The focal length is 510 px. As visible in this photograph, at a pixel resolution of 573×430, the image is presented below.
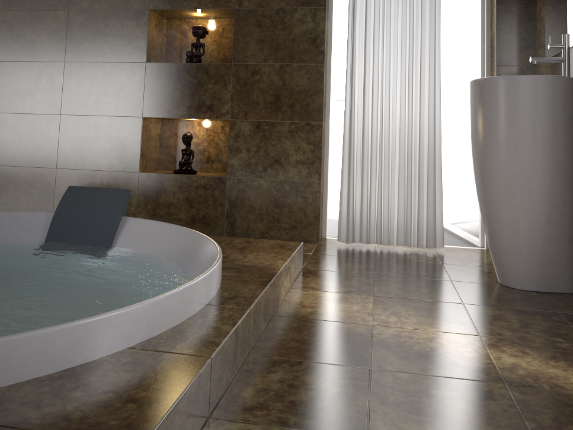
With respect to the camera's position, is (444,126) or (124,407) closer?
(124,407)

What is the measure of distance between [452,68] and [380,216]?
1409 mm

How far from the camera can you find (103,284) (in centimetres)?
185

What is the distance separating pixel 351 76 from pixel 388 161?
0.54m

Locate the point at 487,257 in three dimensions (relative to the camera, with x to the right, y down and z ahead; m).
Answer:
(1.10, 0.22, 2.93)

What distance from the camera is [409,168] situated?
2.97m

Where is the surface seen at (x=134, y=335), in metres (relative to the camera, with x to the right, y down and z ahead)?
(-0.34, 0.26, 1.25)

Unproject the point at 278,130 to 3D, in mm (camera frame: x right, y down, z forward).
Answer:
(-48, -514, 3126)

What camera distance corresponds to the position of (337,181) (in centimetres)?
557

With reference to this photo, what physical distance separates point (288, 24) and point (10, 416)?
102 inches

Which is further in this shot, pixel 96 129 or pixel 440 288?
pixel 96 129

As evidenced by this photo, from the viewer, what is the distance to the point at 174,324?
4.51ft

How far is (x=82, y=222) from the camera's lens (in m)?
2.47

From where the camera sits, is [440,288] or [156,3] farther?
[156,3]

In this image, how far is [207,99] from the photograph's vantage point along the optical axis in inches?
125

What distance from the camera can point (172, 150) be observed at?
3567mm

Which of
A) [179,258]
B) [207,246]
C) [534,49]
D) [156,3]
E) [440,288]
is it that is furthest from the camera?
[156,3]

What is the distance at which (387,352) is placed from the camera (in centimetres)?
159

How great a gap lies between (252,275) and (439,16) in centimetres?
195

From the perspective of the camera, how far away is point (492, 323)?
6.14ft

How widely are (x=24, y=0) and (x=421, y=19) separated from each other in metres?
2.69

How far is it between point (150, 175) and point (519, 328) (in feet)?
7.53

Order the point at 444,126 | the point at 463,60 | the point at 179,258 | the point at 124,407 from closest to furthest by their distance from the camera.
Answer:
the point at 124,407 → the point at 179,258 → the point at 463,60 → the point at 444,126
